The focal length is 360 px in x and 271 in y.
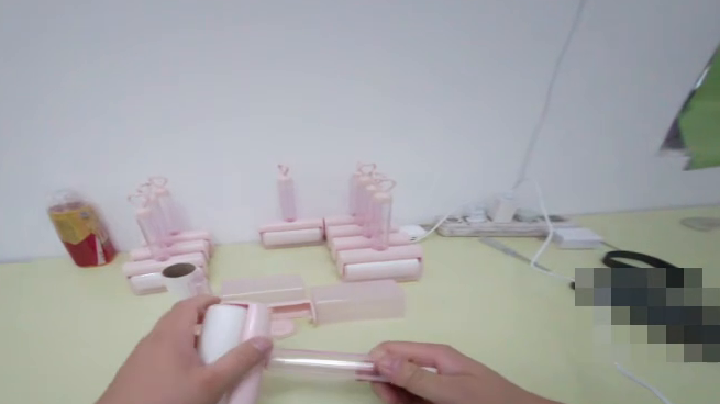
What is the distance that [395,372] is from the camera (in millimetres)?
234

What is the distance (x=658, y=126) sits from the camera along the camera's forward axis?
2.510ft

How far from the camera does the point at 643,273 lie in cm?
67.6

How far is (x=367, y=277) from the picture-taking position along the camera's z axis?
493mm

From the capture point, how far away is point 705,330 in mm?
602

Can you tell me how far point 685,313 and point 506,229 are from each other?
283 mm

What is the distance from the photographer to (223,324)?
0.850ft

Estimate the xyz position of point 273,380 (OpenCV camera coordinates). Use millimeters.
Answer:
(-78, 224, 299)

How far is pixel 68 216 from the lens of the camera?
1.671 ft

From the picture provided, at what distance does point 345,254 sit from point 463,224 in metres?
0.28

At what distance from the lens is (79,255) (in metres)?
0.54

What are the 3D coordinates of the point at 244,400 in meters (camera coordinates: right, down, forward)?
(-0.081, 0.190, 0.220)

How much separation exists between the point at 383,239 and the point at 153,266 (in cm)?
33.7

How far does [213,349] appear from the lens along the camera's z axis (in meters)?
0.24

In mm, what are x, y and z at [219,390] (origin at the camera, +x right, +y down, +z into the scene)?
(-90, 165, 199)

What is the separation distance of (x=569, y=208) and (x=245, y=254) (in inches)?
26.31
